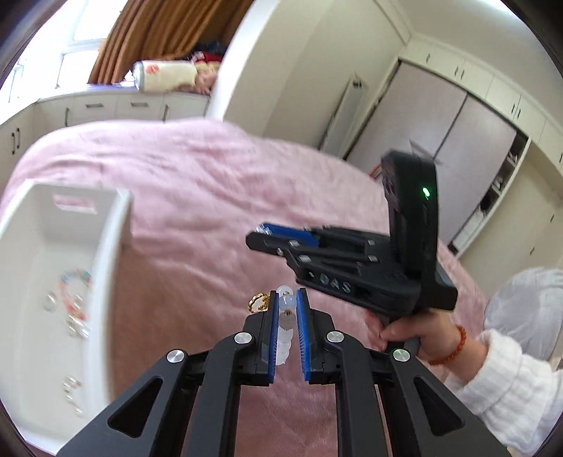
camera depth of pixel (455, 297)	0.11 metres
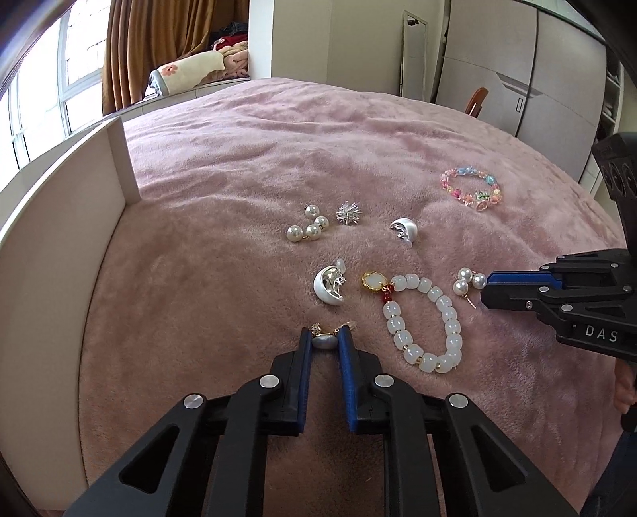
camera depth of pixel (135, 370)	0.10 metres
